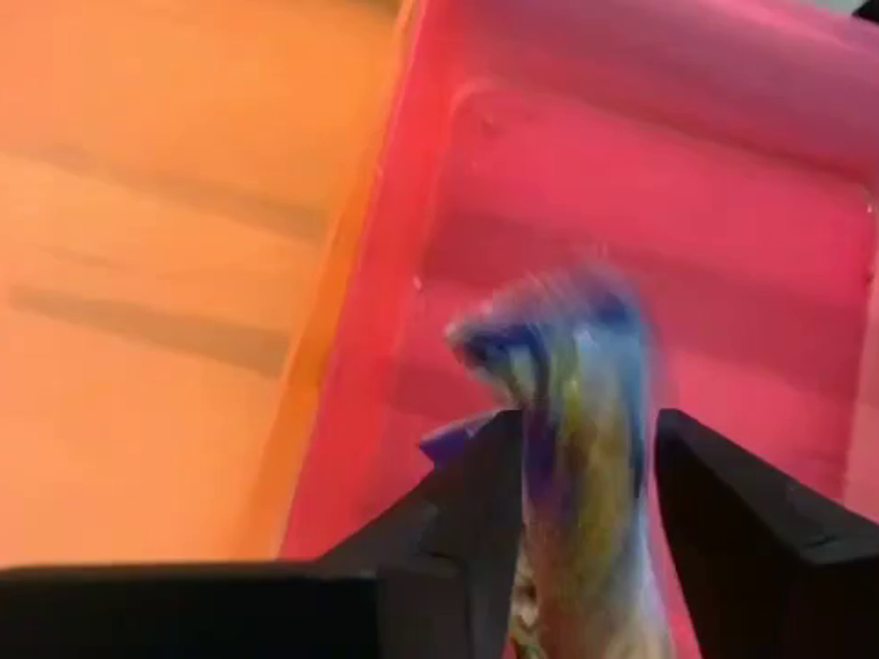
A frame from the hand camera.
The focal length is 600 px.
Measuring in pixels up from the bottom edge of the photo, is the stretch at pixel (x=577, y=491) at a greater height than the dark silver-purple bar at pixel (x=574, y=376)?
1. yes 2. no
2.
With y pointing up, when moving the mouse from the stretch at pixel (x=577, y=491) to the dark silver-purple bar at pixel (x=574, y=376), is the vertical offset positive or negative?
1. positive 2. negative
1.
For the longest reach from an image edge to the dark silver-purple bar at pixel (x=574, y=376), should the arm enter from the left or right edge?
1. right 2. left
2.
